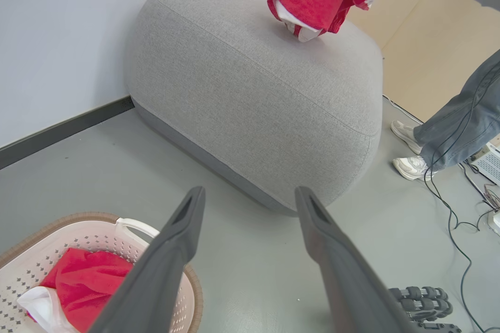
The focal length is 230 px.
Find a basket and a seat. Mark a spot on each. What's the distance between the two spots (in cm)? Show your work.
Basket: at (33, 256), depth ≈ 25.4 cm
Seat: at (255, 92), depth ≈ 40.0 cm
Difference across the image ≈ 35.0 cm
Depth difference = 40.0 - 25.4 = 14.6 cm
Straight-line distance = √(difference across the image² + depth difference²) = √(35.0² + 14.6²) = 37.9 cm
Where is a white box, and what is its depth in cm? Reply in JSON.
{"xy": [497, 165], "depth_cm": 152.7}
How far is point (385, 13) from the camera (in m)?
1.509
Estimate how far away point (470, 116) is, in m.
0.927
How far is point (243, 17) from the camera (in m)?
0.441
